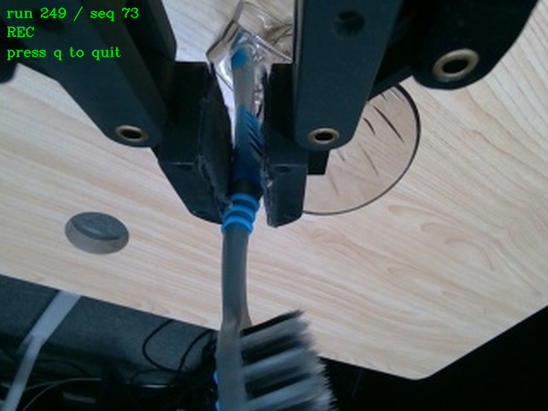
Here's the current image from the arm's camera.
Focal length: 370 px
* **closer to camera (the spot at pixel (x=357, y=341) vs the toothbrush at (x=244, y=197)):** the toothbrush at (x=244, y=197)
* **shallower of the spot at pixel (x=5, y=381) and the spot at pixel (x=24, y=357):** the spot at pixel (x=24, y=357)
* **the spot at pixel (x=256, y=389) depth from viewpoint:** 2.8 in
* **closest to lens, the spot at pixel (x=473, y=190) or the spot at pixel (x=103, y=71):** the spot at pixel (x=103, y=71)
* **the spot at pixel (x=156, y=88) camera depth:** 2.8 in
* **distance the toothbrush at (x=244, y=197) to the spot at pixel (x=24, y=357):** 63.3 in
